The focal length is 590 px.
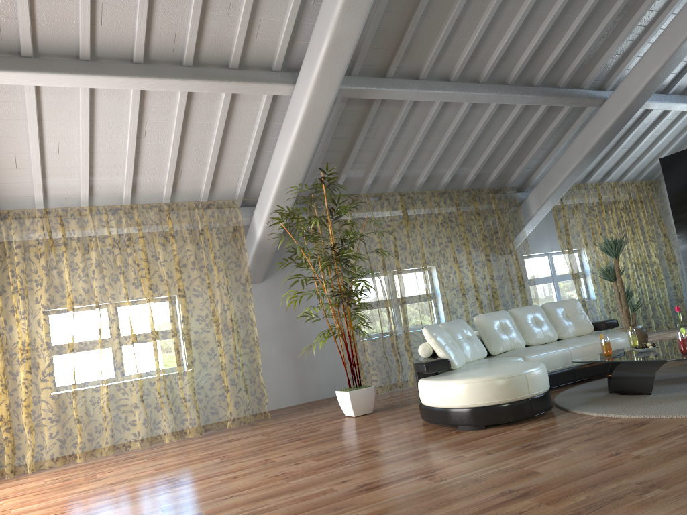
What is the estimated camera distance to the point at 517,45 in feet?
22.0

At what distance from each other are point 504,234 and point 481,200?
467 centimetres

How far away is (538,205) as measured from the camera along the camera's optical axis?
29.1 feet

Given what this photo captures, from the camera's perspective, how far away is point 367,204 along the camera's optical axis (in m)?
12.7

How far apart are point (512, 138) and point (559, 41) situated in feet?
5.10

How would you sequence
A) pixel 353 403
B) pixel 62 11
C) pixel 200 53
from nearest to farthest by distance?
pixel 62 11, pixel 200 53, pixel 353 403

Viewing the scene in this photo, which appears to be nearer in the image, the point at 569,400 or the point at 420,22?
the point at 569,400

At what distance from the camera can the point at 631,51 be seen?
296 inches

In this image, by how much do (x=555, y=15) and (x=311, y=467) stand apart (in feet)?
17.5

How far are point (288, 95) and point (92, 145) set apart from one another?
1.99 m

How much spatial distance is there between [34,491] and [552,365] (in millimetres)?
4558

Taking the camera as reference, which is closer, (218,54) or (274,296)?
(218,54)

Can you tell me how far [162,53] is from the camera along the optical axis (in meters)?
5.25

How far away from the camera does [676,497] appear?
2.38 m

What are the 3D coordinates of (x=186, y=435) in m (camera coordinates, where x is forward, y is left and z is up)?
(11.85, 3.13, -3.55)

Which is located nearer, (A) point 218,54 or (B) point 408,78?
(A) point 218,54

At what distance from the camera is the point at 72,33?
482 centimetres

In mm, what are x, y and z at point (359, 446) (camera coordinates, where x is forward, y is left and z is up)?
(4402, -117, -1402)

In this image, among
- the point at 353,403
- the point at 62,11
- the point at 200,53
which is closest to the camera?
the point at 62,11

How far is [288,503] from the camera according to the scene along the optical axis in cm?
321

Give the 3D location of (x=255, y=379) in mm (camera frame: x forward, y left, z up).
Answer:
(12234, 1800, -2504)

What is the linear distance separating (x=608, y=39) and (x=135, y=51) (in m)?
5.47

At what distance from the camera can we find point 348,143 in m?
7.08
